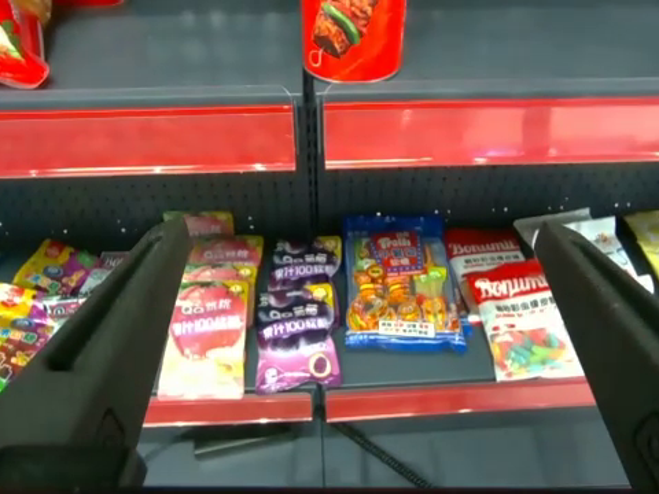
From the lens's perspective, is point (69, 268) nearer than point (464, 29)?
No

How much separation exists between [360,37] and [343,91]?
0.031 meters

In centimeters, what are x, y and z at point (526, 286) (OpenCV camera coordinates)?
(27.8, 5.6, 62.4)

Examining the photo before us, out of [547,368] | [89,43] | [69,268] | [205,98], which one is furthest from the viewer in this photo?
[69,268]

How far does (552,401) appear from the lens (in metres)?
0.586

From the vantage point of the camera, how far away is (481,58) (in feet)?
0.992

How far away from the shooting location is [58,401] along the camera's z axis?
7.2 cm

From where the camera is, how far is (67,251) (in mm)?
713

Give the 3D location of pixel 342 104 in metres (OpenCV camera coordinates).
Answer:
(0.008, -0.085, 0.268)

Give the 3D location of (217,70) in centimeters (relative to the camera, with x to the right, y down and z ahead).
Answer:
(-7.2, -11.4, 29.0)

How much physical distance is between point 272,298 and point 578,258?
0.563 metres

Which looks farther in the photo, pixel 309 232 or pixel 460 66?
pixel 309 232

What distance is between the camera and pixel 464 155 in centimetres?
28.0

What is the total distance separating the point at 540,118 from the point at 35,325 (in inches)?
27.02

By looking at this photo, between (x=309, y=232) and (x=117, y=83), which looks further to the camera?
(x=309, y=232)

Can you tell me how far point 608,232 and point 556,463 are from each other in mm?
504

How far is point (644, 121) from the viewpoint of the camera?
27.5 centimetres

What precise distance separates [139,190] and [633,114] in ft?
2.104

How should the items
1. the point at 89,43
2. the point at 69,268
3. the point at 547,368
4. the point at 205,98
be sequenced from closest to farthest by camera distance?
the point at 205,98
the point at 89,43
the point at 547,368
the point at 69,268

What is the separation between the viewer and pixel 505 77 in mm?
282

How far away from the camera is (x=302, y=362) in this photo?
57.2 centimetres

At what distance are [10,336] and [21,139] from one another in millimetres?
470

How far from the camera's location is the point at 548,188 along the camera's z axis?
733 mm
